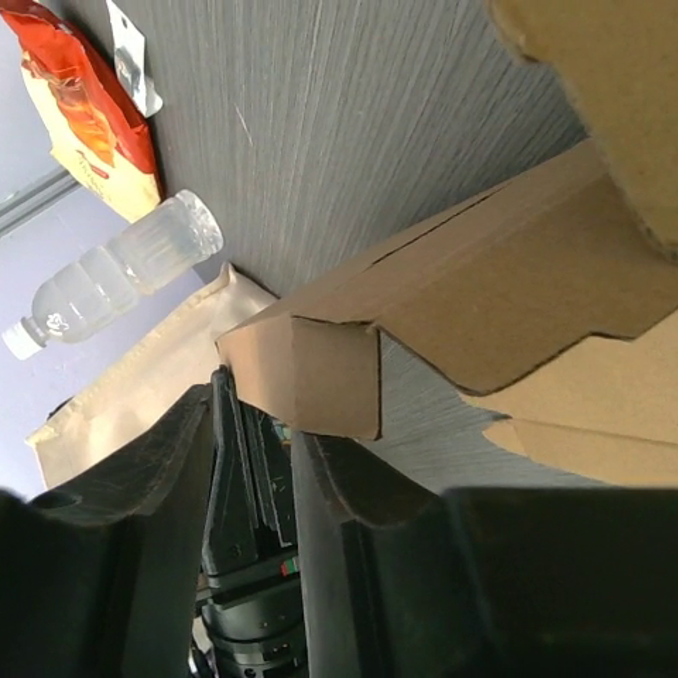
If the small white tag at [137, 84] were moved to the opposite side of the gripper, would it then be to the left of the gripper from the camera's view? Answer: No.
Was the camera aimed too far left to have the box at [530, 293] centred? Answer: Yes.
